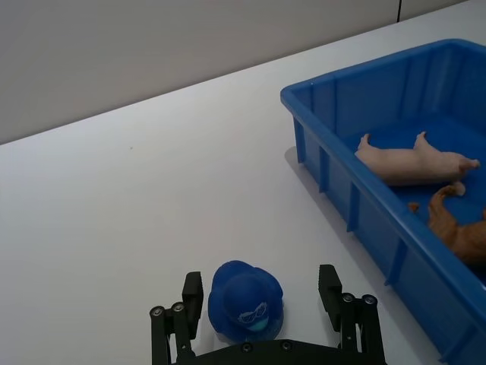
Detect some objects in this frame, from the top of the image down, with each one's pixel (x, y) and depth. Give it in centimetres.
1. blue plastic bin: [437, 88]; 28.0 cm
2. pink toy pig: [422, 164]; 20.6 cm
3. brown toy animal: [468, 242]; 17.3 cm
4. blue rubber duck: [245, 303]; 14.3 cm

